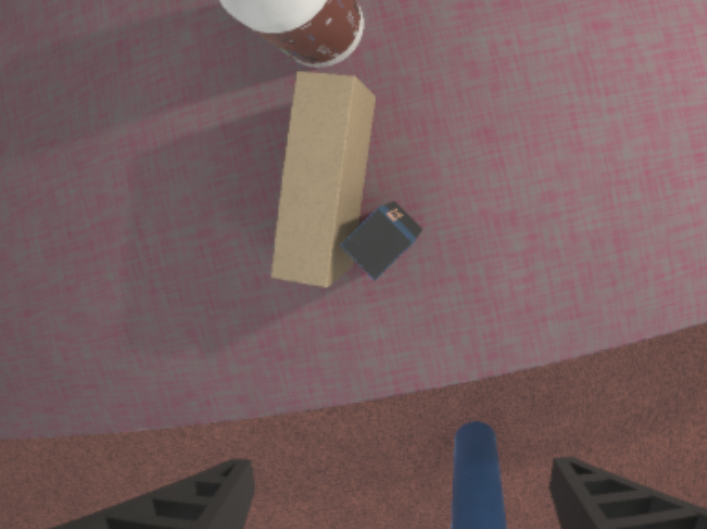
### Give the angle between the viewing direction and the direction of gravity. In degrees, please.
14

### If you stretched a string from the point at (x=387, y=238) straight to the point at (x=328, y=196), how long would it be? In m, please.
0.045

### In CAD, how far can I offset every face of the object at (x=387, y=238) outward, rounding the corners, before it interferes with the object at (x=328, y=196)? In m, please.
0.005

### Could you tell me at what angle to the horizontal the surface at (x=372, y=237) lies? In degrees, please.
0

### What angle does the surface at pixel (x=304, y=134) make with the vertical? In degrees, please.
90

